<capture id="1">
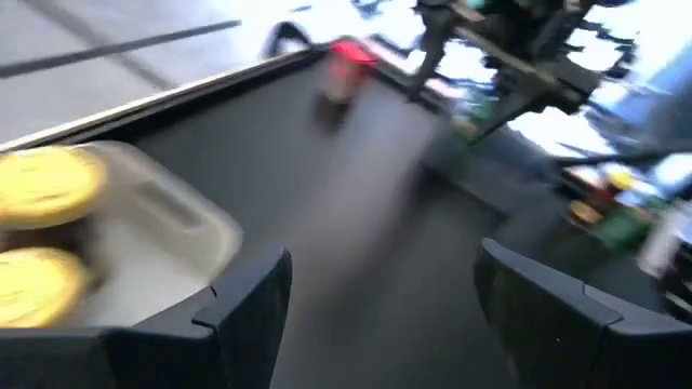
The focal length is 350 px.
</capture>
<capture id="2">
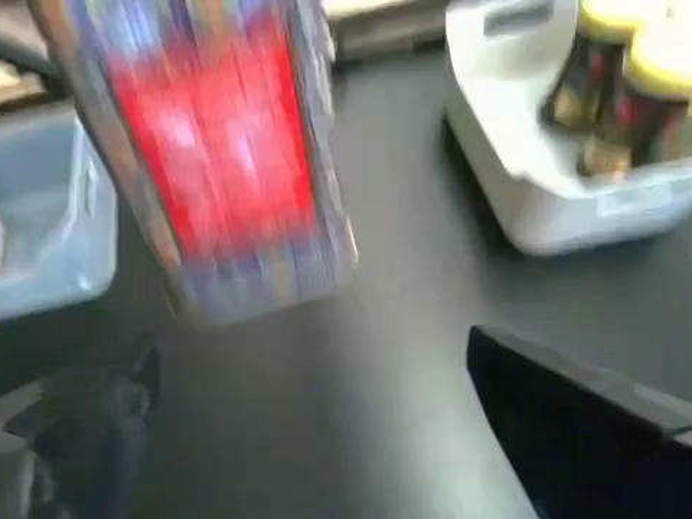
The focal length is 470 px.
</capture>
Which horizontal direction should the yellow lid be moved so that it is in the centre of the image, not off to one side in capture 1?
Right
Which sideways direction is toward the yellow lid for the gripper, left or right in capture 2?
Right
